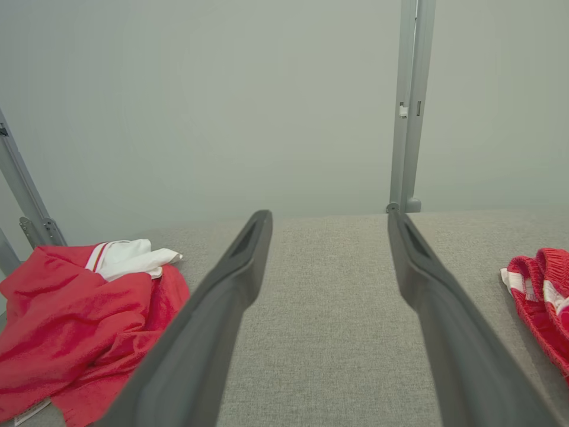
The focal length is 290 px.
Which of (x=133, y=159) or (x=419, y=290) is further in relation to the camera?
(x=133, y=159)

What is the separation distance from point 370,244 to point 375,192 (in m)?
0.405

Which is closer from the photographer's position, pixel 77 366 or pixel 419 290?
pixel 419 290

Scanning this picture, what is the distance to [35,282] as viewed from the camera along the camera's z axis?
351 millimetres

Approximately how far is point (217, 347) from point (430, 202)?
815 millimetres

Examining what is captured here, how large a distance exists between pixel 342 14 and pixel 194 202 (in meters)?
0.580

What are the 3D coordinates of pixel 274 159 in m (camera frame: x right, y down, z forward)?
(-0.023, -0.136, 0.740)

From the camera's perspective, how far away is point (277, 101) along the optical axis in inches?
26.47

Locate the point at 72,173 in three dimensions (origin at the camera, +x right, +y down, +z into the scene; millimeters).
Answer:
(-551, -106, 812)

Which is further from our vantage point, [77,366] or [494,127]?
[494,127]

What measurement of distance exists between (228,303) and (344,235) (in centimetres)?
35.6

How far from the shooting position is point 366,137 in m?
0.689

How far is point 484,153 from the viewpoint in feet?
2.233

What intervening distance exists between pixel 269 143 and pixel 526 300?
60.2 cm

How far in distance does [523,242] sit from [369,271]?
21.9cm

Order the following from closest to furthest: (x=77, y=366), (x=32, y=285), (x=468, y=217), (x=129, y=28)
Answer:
1. (x=77, y=366)
2. (x=32, y=285)
3. (x=468, y=217)
4. (x=129, y=28)

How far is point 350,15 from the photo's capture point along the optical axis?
0.575 meters

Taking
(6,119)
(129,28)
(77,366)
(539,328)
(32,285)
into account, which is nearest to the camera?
(539,328)

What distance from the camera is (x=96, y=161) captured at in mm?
789

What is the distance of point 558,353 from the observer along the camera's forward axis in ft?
0.629

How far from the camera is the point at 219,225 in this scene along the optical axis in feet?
1.622

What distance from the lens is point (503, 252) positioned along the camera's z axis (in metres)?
0.334

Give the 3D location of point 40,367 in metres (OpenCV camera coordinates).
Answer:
(-0.193, 0.122, 0.247)
